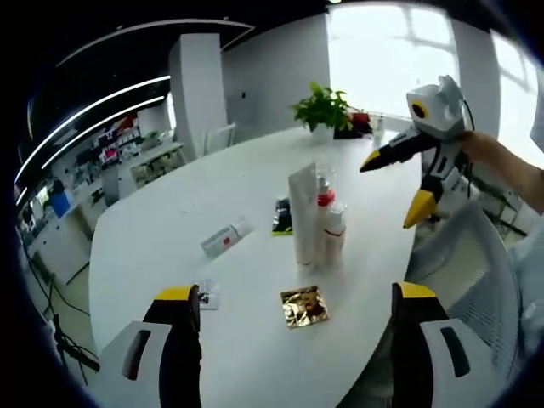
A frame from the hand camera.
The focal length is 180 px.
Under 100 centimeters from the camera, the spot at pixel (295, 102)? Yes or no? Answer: No.
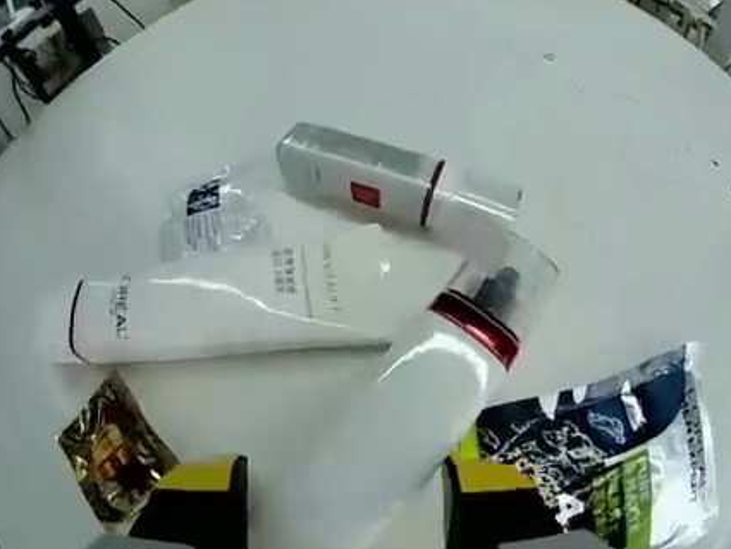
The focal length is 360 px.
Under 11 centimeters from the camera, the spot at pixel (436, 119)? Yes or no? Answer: No.
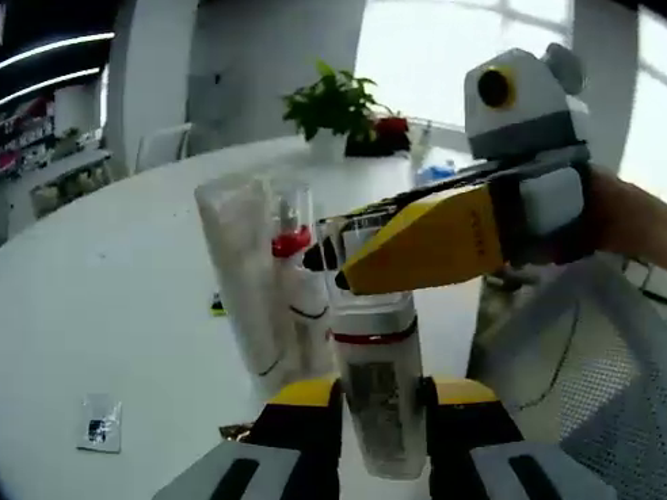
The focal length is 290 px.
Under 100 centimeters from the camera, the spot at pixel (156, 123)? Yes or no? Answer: No.
